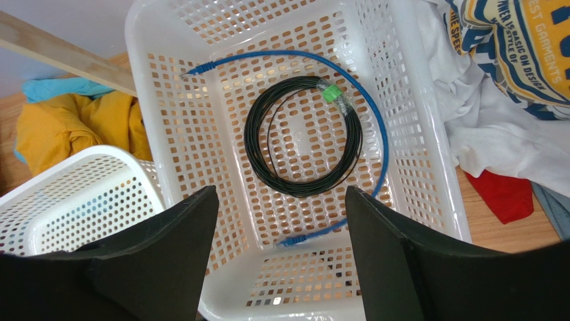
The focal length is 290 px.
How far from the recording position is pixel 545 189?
28.4cm

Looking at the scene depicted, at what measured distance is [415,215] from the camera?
0.981ft

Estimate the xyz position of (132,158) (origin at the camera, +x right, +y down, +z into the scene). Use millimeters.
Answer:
(-169, -2, 325)

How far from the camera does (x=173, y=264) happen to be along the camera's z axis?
89 millimetres

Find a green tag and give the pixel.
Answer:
(332, 93)

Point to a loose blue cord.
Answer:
[383,134]

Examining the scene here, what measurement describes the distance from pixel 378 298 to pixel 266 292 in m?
0.231

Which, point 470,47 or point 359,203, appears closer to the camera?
point 359,203

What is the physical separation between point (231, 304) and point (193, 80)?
0.851 feet

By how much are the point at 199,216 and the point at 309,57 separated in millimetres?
272

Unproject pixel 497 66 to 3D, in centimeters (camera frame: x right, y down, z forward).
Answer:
(16.9, -7.2, 22.1)

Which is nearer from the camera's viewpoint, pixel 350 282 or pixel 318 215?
pixel 350 282

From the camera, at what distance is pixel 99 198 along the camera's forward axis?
443 millimetres

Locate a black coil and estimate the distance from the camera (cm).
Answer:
(254, 144), 36.3 cm

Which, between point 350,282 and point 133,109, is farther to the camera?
point 133,109

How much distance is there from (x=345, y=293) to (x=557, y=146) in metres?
0.223

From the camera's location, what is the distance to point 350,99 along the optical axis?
12.89 inches

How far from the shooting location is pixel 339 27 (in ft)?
1.083

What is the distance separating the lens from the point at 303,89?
0.347 m

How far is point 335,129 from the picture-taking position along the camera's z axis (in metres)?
0.340
